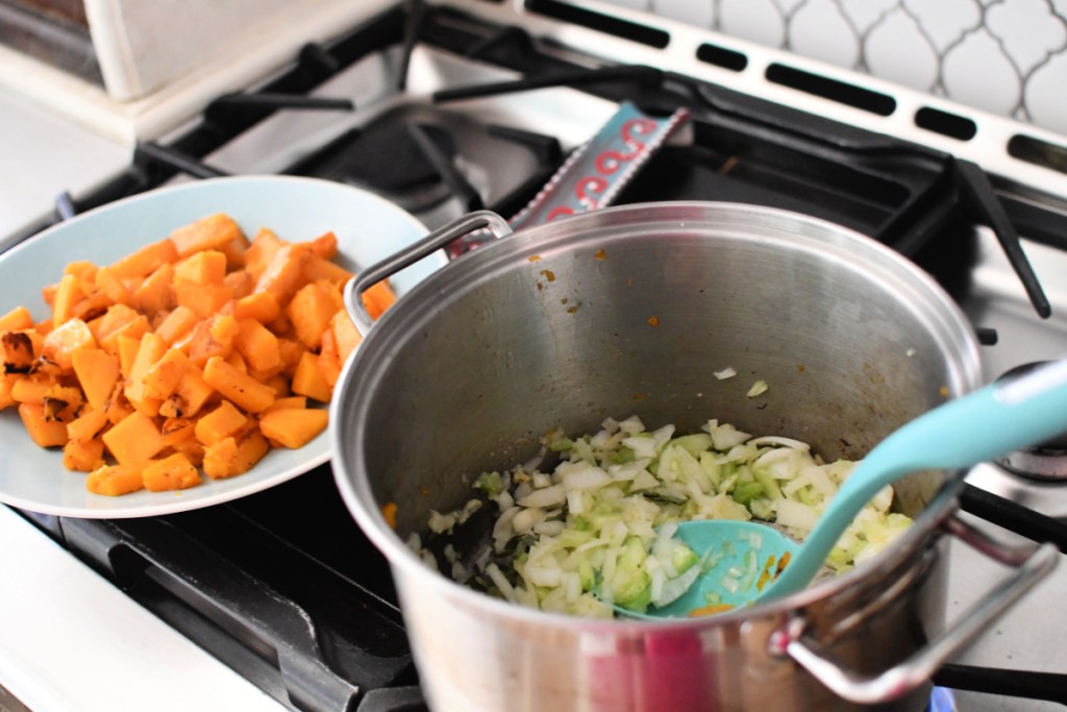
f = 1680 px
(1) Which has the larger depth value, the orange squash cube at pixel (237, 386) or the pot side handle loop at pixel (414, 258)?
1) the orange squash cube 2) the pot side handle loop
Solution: 1
